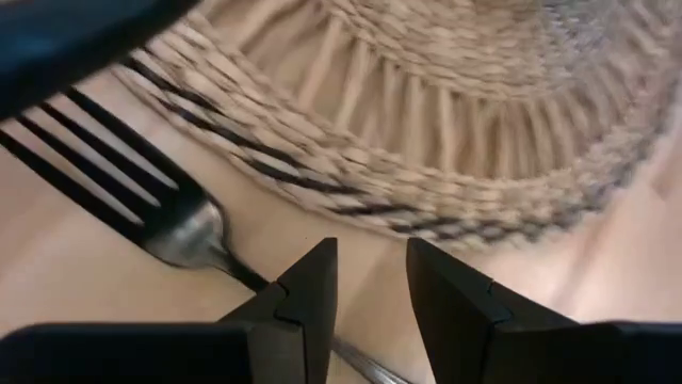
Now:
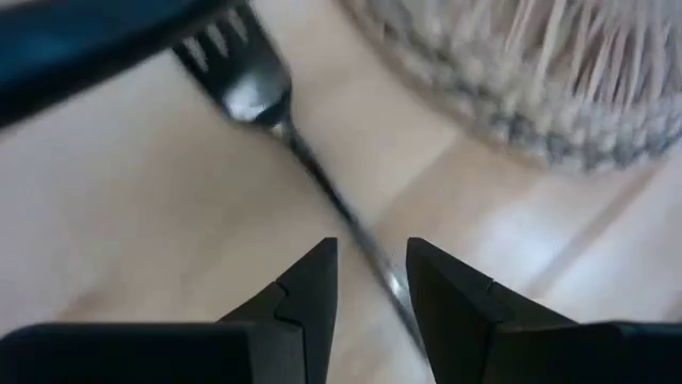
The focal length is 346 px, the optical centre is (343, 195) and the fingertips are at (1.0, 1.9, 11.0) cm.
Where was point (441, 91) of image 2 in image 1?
[353, 212]
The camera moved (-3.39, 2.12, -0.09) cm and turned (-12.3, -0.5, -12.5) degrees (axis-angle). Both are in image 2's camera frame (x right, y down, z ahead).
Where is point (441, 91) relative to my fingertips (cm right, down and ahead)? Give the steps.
Same point in image 1: (353, 212)
Lens distortion: small
Without the rotation = (353, 212) rotated by (12.3, 0.5, 12.5) degrees = (360, 140)
Parallax in x = 360 - 441 = -81 px
Pixels from centre = 360 - 343 = 17 px
Depth = (focal length * move right - pixels from centre * move ahead) / parallax = (346 * (-3.39) - 17 * (-0.09)) / (-81) = (-1172.94 - (-1.53)) / (-81) = -1171.41 / (-81) = 14.5 cm
Right of the camera = (x - centre x) * depth / focal length = (441 - 343) * 14.5 / 346 = 4.1 cm
Down from the camera = (y - centre y) * depth / focal length = (91 - 195) * 14.5 / 346 = -4.4 cm
From the fingertips = (right, down, depth) - fingertips = (4.1, -4.4, 14.5) - (1.0, 1.9, 11.0) = (3.1, -6.3, 3.5) cm
Is that point where the fingertips would close? no
